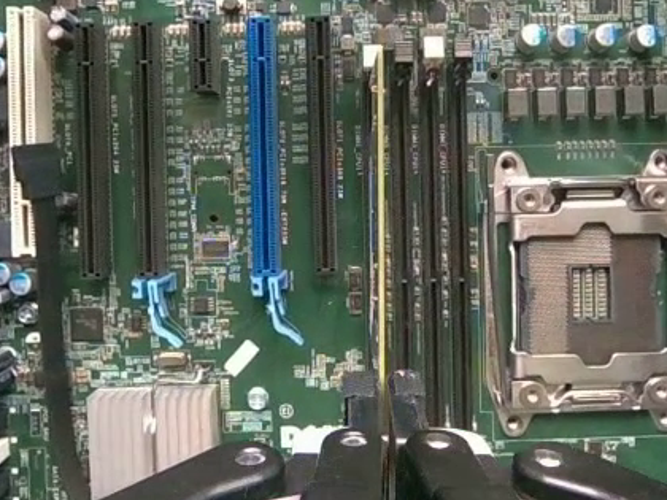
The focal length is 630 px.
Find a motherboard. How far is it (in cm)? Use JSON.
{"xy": [216, 0], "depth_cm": 22.7}
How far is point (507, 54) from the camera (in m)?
0.227
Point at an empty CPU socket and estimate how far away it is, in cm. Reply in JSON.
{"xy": [594, 284], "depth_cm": 22.6}
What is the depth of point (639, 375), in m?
0.222
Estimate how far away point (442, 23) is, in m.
0.227
